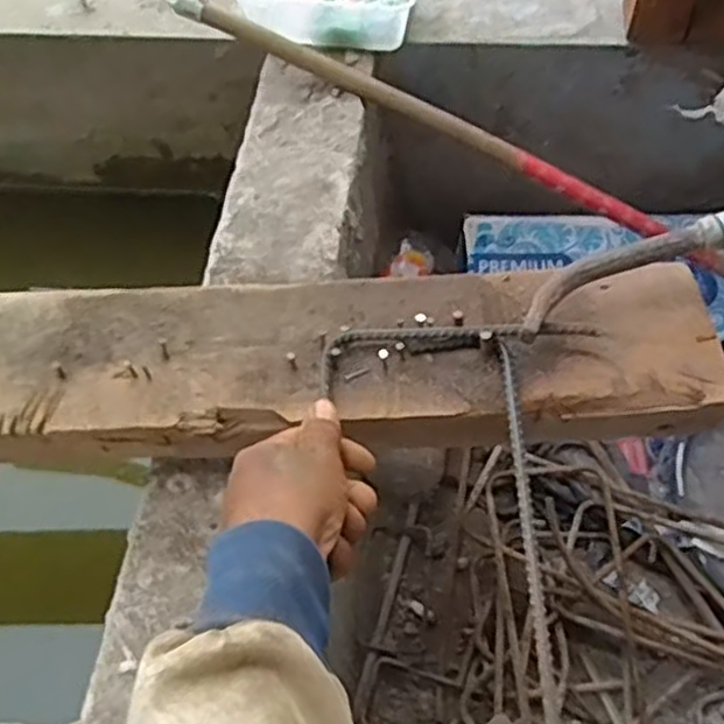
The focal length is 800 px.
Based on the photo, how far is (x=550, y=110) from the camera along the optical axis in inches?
30.50

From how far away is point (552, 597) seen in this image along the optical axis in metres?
0.726

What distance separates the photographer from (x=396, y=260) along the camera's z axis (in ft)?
2.670

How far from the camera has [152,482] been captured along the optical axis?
542mm

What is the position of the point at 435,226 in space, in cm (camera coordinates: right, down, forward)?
(8.5, -15.5, 91.3)

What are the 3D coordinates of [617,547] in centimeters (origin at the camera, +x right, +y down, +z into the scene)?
(23.9, 17.4, 73.8)

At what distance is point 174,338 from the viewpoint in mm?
533

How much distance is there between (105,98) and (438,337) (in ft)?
1.769

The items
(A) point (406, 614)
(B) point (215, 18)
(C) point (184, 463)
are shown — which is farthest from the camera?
(A) point (406, 614)

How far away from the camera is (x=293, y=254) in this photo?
62.3 cm

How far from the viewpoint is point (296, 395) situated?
504 mm

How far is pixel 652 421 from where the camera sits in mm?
493

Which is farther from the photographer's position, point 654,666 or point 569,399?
point 654,666

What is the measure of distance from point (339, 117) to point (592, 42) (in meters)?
0.240

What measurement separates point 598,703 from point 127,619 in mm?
441

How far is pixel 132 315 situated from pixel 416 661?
0.423 metres

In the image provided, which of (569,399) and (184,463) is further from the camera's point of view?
(184,463)

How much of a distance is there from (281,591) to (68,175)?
2.486 ft

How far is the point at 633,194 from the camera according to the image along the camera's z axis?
2.809 ft

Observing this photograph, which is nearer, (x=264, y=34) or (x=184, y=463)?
(x=184, y=463)

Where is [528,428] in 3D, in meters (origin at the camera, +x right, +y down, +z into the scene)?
(0.104, 0.042, 0.496)

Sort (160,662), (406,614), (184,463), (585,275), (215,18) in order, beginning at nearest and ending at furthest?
(160,662) → (585,275) → (184,463) → (215,18) → (406,614)

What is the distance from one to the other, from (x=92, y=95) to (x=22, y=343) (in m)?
0.412
